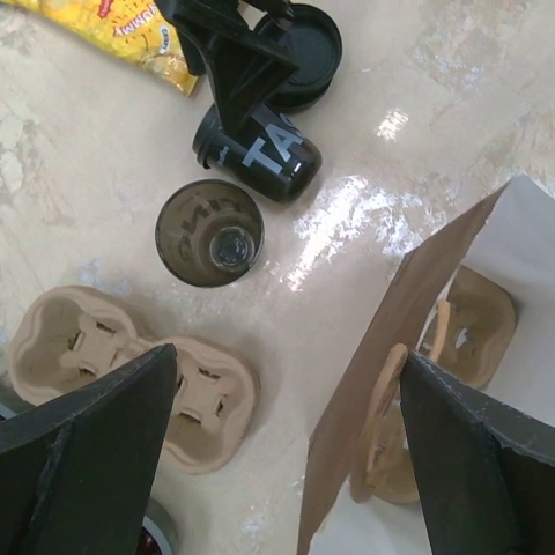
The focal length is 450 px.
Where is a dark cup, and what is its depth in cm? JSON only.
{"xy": [271, 156], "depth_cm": 39.1}
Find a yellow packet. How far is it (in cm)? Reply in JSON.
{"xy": [130, 29], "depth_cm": 45.1}
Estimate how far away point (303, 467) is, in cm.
44.0
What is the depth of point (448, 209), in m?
0.452
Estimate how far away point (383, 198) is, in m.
0.456
